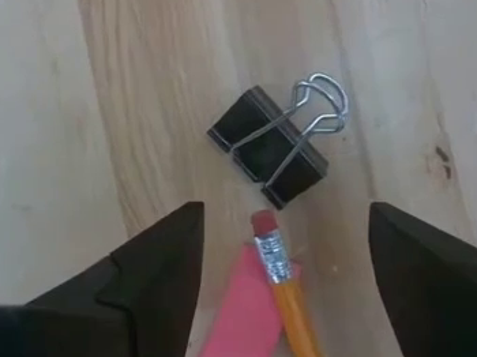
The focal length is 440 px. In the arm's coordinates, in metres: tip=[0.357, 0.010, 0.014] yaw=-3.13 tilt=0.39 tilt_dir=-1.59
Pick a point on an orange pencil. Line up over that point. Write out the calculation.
Orange pencil: pixel (269, 241)
Spot straight below the gripper: (279, 205)
Error right in the image ≈ -0.003 m
Error up in the image ≈ -0.010 m
Image right, in the arm's axes = (cos(yaw), sin(yaw)) = (cos(-3.13), sin(-3.13)) = (-1.000, -0.012)
Image up, in the arm's axes = (-sin(yaw), cos(yaw)) = (0.012, -1.000)
Move = error right * image right + error up * image up = -0.003 * (-1.000, -0.012) + (-0.010) * (0.012, -1.000) = (0.003, 0.010) m
New position = tip + move = (0.357, 0.010) + (0.003, 0.010) = (0.360, 0.020) m
Length of the move = sqrt(0.003^2 + 0.010^2) = 0.010 m
Lined up before moving (within 0.02 m)? 0.010 < 0.02, so yes
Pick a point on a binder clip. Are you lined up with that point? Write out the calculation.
Binder clip: pixel (254, 132)
Spot straight below the gripper: (279, 205)
Error right in the image ≈ -0.008 m
Error up in the image ≈ 0.022 m
Image right, in the arm's axes = (cos(yaw), sin(yaw)) = (cos(-3.13), sin(-3.13)) = (-1.000, -0.012)
Image up, in the arm's axes = (-sin(yaw), cos(yaw)) = (0.012, -1.000)
Move = error right * image right + error up * image up = -0.008 * (-1.000, -0.012) + 0.022 * (0.012, -1.000) = (0.008, -0.022) m
New position = tip + move = (0.357, 0.010) + (0.008, -0.022) = (0.365, -0.012) m
Length of the move = sqrt(0.008^2 + (-0.022)^2) = 0.023 m
Lined up (within 0.02 m)? 0.023 >= 0.02, so no
